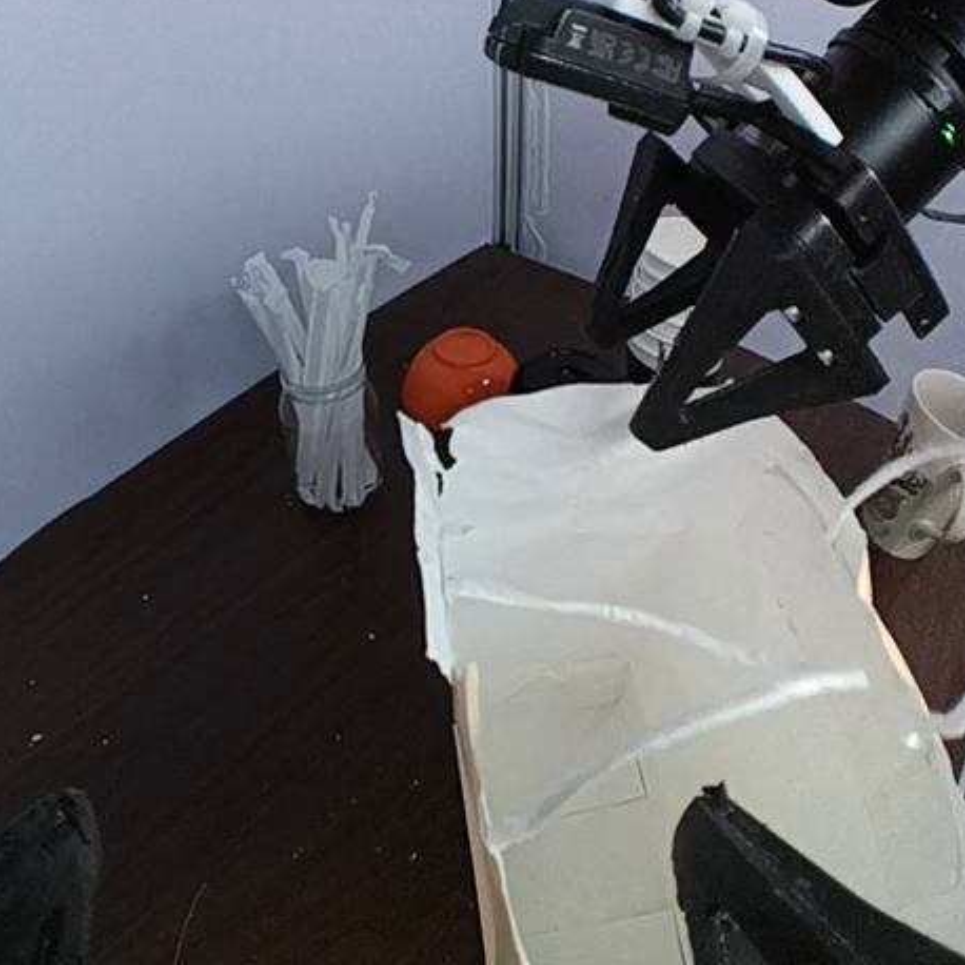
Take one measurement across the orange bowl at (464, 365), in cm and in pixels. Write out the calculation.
Physical size: about 10.3 cm
Edge pixels: (402, 401), (502, 348)
Apparent size = sqrt((502 - 402)^2 + (401 - 348)^2) = 113 px
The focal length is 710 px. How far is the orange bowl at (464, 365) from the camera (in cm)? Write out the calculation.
Distance = focal length * physical size / apparent size = 710 * 10.3 / 113 = 64.7 cm
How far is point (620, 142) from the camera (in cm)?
72.1
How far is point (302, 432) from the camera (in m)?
0.516
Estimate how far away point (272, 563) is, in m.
0.540
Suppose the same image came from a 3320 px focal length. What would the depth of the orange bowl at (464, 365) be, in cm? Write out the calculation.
Distance = focal length * physical size / apparent size = 3320 * 10.3 / 113 = 302.6 cm
